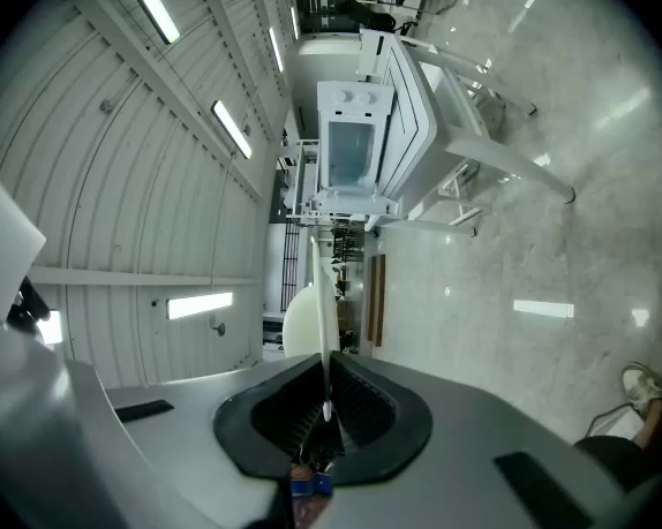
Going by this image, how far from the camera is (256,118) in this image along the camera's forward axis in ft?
10.29

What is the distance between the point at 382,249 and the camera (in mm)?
3401

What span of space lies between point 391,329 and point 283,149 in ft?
15.64

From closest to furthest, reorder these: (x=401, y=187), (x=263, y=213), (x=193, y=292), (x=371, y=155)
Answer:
(x=401, y=187), (x=371, y=155), (x=193, y=292), (x=263, y=213)

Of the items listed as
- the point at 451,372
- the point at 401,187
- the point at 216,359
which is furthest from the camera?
the point at 216,359

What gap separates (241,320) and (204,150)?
3.16 metres

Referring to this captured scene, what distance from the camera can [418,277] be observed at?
1.86 m

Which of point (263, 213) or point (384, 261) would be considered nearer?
point (384, 261)

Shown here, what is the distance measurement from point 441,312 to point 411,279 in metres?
0.71

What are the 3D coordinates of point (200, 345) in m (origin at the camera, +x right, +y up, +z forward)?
(-1.921, -1.175, 2.051)

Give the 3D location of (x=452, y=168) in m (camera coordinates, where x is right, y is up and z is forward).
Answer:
(0.410, 0.326, 0.480)

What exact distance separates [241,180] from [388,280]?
129.19 inches

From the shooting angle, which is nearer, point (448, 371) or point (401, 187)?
point (401, 187)

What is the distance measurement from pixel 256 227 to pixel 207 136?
91.51 inches

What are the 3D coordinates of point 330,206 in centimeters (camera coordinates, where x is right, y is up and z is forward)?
(-0.1, 15.5, 45.5)

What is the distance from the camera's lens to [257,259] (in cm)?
385.1

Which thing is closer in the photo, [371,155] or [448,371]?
[371,155]

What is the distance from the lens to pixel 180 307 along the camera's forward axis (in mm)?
1425

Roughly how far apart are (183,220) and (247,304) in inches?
90.61

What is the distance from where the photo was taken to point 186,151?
1610 mm

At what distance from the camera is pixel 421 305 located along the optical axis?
172.2cm

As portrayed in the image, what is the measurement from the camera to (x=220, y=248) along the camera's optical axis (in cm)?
264.6

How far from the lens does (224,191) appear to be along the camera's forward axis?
2.54 metres
